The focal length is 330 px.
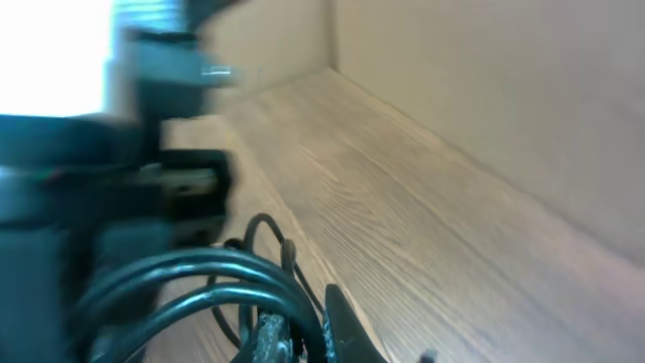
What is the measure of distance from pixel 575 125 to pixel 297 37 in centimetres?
73.8

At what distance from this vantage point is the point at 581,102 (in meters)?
0.458

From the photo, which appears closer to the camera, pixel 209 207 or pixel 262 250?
pixel 209 207

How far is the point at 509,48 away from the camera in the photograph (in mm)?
516

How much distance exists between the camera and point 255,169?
0.740m

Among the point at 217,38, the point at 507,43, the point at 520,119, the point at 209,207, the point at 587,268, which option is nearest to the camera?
the point at 209,207

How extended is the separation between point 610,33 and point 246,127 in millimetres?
728

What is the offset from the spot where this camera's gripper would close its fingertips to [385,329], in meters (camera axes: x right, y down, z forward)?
(0.092, 0.173, 0.359)

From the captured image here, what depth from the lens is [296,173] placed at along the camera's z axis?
71.3cm

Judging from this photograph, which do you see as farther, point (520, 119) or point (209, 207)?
point (520, 119)

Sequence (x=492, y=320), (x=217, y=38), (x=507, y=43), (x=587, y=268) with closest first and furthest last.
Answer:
(x=492, y=320) < (x=587, y=268) < (x=507, y=43) < (x=217, y=38)

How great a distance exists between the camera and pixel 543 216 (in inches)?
21.75

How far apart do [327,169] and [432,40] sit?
335mm

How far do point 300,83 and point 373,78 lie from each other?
24.2 cm

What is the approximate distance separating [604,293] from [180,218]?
567 mm

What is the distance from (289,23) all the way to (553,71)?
2.245 ft

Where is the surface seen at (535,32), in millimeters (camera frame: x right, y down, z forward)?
(314, -214, 472)

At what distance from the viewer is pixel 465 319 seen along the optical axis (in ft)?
1.477

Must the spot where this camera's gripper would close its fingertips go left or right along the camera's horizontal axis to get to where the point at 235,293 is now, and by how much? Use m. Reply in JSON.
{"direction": "left", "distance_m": 0.021}

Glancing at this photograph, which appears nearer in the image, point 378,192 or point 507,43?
point 507,43

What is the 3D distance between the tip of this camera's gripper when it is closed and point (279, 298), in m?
0.019

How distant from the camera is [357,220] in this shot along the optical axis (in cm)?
59.9

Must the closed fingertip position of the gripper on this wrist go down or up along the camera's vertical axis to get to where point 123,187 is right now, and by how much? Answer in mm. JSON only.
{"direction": "up", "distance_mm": 32}

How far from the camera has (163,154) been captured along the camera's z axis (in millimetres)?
121

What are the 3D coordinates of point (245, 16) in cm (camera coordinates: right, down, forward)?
(-19.6, -43.0, 85.8)

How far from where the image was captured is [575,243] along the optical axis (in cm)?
50.9

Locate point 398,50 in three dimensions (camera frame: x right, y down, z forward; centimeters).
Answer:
(18.0, -29.6, 74.8)
